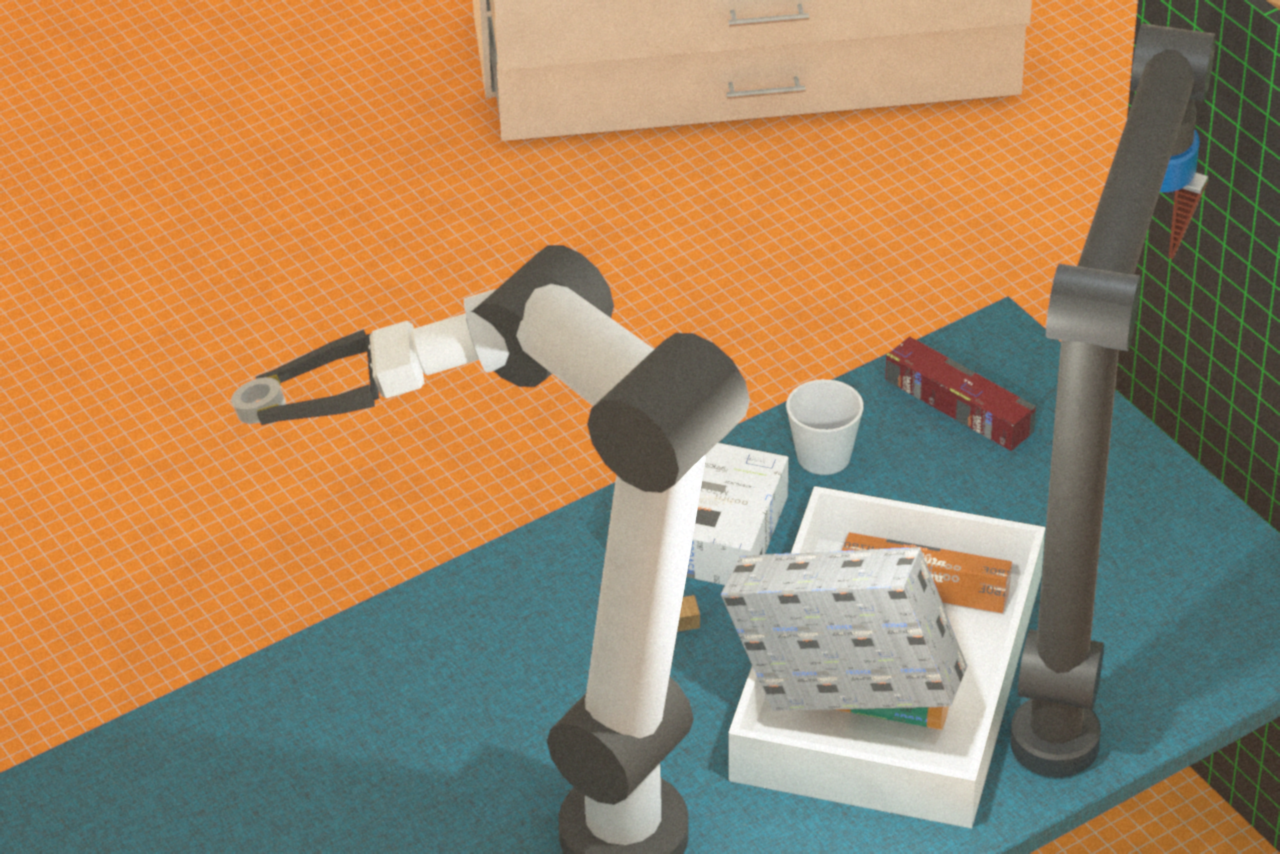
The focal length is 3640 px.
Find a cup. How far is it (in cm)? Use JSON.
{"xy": [824, 424], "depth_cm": 419.8}
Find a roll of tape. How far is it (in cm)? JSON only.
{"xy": [254, 393], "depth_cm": 373.0}
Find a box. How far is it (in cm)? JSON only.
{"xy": [845, 629], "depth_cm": 372.6}
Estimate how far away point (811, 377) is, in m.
5.410
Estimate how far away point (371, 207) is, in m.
5.720
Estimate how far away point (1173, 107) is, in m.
3.721
